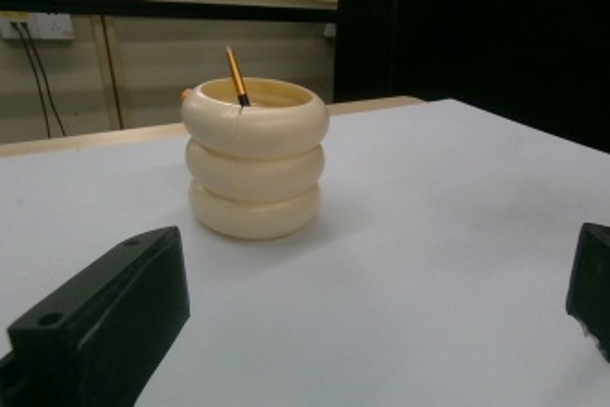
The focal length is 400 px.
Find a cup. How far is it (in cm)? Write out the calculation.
Pixel: (255, 151)
Edges: (187, 158), (323, 158)
Apparent span = 323 - 187 = 136 px
True span ~ 9.5 cm
Distance from the camera = focal length * true span / apparent span = 400 * 9.5 / 136 = 27.9 cm
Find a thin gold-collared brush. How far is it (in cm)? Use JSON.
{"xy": [238, 80], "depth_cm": 30.2}
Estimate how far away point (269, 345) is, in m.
0.218
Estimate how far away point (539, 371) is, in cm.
22.3
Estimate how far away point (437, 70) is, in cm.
134.9
